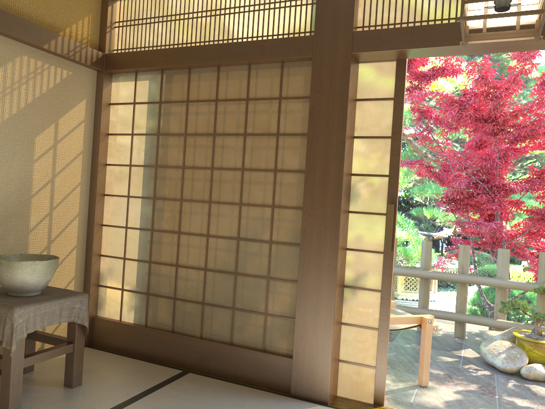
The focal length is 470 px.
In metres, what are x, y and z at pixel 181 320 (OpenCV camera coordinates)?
(-0.69, 0.87, 3.56)

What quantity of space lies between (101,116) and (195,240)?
130 centimetres

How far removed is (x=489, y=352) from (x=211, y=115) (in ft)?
10.7

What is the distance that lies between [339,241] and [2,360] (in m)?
2.04

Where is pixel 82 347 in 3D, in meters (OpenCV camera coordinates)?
(-1.22, 0.91, 3.02)

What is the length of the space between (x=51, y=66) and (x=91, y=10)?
0.64m

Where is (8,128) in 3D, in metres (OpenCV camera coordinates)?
(-1.77, -0.51, 3.16)

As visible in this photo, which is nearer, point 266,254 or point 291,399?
point 291,399

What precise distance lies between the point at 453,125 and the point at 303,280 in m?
3.03

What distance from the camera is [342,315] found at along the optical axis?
10.4 feet

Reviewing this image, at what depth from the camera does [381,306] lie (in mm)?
3050

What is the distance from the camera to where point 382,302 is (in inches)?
120

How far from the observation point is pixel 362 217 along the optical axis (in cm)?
313

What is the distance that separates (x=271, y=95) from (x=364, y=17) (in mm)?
785

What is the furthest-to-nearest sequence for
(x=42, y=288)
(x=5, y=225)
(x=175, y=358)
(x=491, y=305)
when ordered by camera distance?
(x=491, y=305) → (x=175, y=358) → (x=5, y=225) → (x=42, y=288)

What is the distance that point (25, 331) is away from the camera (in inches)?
102

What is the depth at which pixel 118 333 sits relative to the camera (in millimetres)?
3743

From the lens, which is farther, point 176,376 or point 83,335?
point 176,376

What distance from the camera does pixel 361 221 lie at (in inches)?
123

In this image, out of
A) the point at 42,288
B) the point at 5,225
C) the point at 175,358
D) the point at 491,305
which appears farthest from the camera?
the point at 491,305

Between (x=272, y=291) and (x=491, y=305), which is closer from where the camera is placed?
(x=272, y=291)

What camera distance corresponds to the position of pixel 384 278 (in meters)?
3.05

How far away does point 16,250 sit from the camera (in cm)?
327
